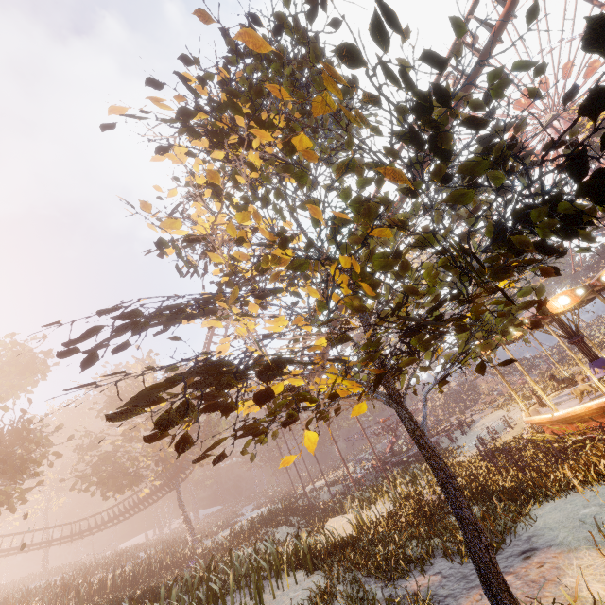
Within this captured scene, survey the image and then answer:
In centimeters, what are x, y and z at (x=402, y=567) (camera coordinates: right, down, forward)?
(204, 543, 620)

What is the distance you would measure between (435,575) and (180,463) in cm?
3176

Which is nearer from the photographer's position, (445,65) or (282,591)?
(445,65)

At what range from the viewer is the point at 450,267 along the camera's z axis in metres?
2.41

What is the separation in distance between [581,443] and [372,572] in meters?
10.7

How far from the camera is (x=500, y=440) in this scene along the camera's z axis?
1886cm

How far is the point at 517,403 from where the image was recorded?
2712 cm

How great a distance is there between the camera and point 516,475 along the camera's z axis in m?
13.0

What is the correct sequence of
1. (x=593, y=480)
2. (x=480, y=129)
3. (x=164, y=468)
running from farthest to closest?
(x=164, y=468), (x=593, y=480), (x=480, y=129)

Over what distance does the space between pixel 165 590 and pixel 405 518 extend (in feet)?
35.9

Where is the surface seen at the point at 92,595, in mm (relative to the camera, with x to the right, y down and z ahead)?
(-13037, 18135, 18750)

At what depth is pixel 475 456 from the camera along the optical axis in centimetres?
1831

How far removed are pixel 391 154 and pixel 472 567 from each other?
6.77 meters

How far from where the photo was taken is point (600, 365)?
13.3 metres

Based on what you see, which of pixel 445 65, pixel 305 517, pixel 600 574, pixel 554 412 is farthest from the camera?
pixel 305 517

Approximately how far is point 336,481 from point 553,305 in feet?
95.3

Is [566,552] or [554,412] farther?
[554,412]

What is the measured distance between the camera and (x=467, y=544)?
3012mm

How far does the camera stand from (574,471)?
252 inches

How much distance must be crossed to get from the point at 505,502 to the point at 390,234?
7.81 meters

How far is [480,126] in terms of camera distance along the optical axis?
180cm

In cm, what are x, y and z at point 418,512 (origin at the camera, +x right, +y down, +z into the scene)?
(432, 785, 1130)

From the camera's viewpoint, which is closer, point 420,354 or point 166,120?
point 420,354
